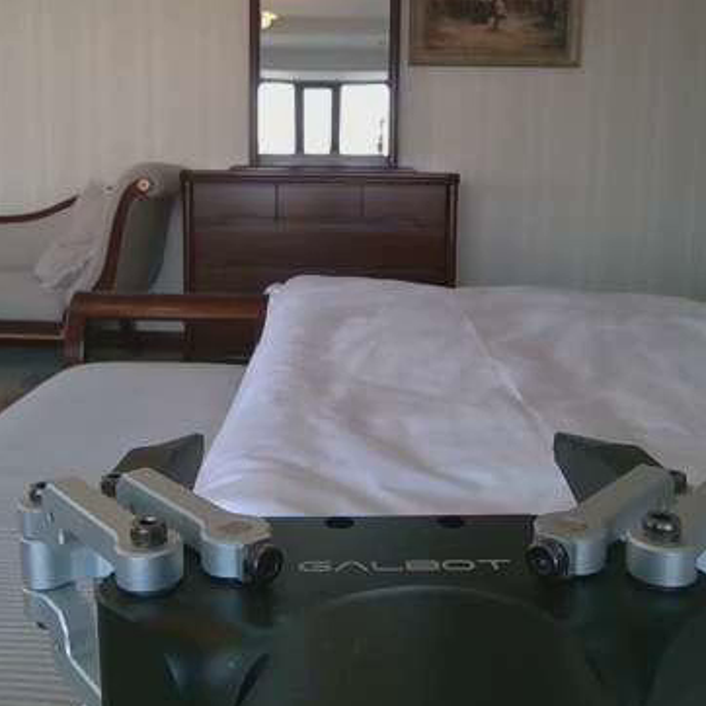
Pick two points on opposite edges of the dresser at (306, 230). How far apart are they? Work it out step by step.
Real span ≈ 113.0 cm
Endpoints: (186, 230), (455, 230)
Apparent span = 455 − 186 = 269 px
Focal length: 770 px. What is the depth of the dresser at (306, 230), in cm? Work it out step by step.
Depth = focal length × real span ÷ apparent span = 770 × 113.0 ÷ 269 = 323.5 cm
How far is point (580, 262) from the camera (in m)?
3.721
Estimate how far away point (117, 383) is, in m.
1.518
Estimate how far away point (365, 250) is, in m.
3.244
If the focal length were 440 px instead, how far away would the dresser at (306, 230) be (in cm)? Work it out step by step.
Depth = focal length × real span ÷ apparent span = 440 × 113.0 ÷ 269 = 184.8 cm
